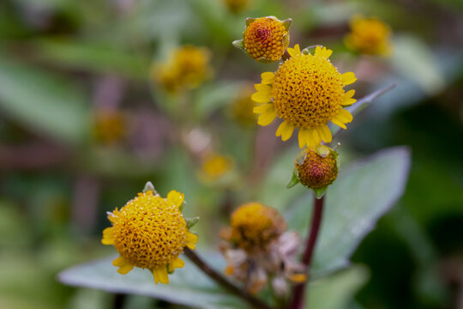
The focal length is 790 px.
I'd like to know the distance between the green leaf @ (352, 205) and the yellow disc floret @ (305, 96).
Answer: 32 millimeters.
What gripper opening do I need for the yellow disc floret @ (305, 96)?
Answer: 12 millimeters.
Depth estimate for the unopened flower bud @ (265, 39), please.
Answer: 91 millimeters.
